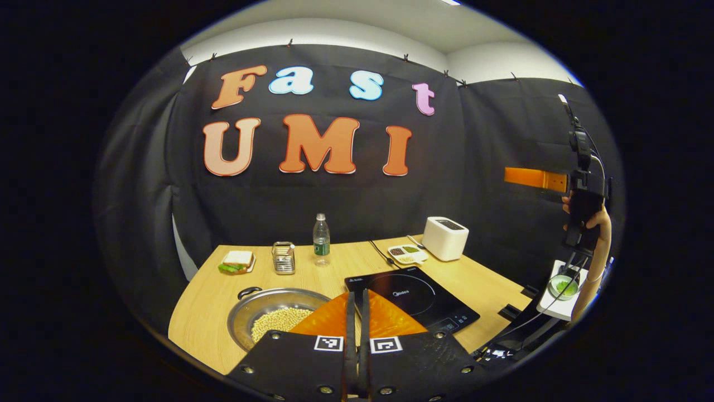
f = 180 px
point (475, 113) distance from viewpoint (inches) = 31.4
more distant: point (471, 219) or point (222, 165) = point (471, 219)
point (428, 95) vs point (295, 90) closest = point (295, 90)
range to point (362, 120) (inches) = 32.1
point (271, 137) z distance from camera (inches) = 28.7
